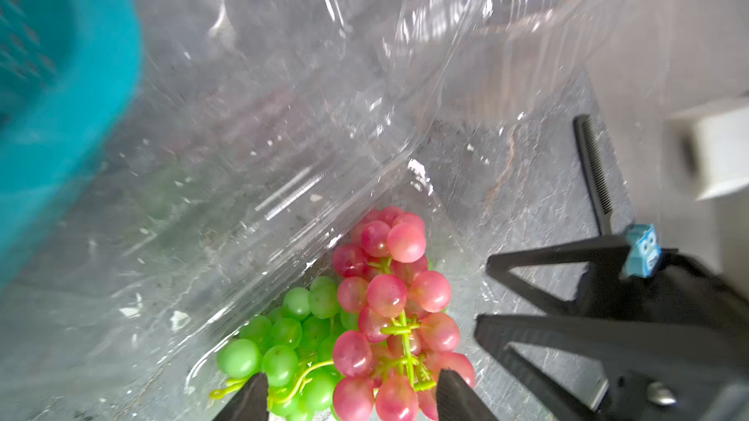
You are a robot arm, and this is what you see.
Move the end effector until it points at the teal basket at pixel (33, 166) — how far in each direction, sideways and vertical?

Left 3.0 inches; up 2.8 inches

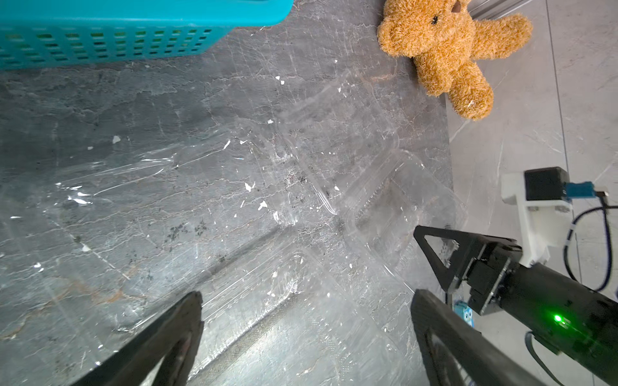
Move the end effector until it points at the brown teddy bear at pixel (430, 31) — how far in each direction, sideways and vertical?

Right 7.9 inches; up 5.5 inches

